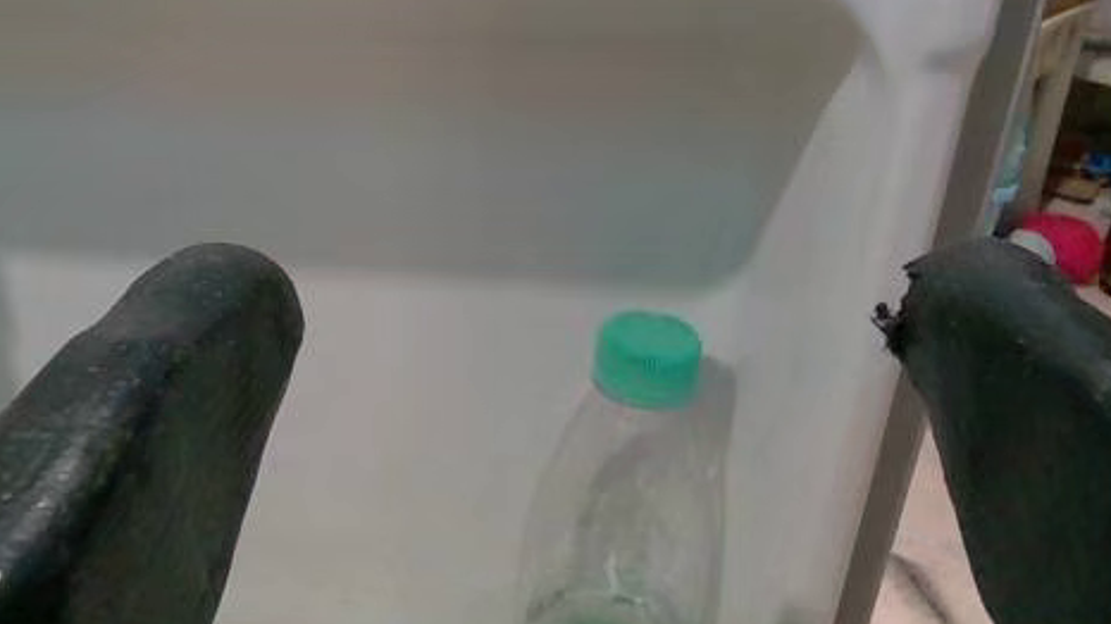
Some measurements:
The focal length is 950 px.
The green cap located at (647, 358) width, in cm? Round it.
3 cm.

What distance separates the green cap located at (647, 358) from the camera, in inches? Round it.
10 in.

